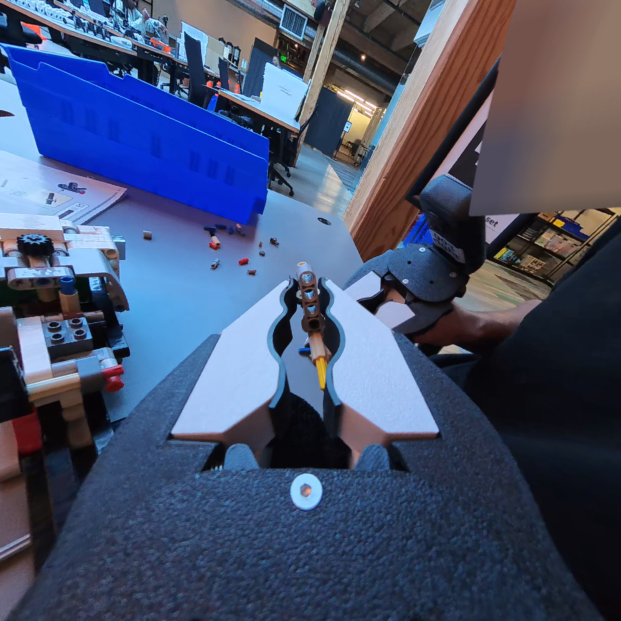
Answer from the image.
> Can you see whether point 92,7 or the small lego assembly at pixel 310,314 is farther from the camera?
point 92,7
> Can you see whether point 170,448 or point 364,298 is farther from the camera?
point 364,298
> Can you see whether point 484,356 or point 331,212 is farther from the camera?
point 331,212
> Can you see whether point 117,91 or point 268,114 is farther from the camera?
point 268,114
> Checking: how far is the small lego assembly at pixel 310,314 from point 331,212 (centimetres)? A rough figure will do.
367
